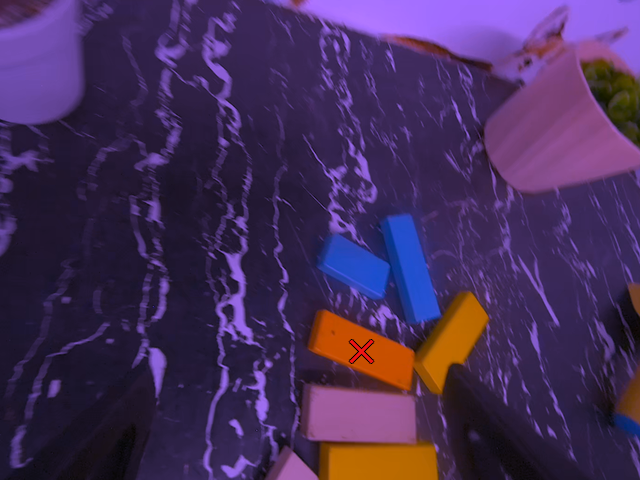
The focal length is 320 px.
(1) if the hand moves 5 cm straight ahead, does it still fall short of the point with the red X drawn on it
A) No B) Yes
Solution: B)
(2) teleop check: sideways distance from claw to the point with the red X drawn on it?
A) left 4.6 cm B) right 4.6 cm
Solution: B)
